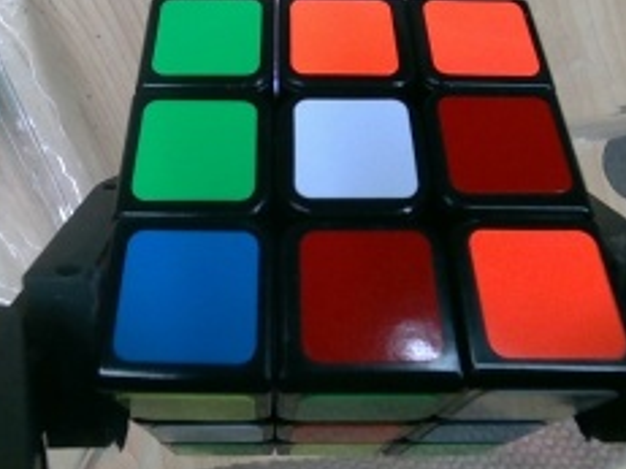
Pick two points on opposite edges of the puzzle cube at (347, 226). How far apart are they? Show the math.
Physical size ~ 5.7 cm
Opposite edges: (117, 226), (592, 226)
Size in pixels = 592 - 117 = 475 px
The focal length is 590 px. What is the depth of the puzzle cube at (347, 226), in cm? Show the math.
Depth = focal length * physical size / size in pixels = 590 * 5.7 / 475 = 7.1 cm
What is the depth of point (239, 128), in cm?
7.8
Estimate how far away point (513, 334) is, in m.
0.063
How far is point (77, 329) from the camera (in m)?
0.070
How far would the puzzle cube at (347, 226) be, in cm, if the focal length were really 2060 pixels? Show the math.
Depth = focal length * physical size / size in pixels = 2060 * 5.7 / 475 = 24.7 cm
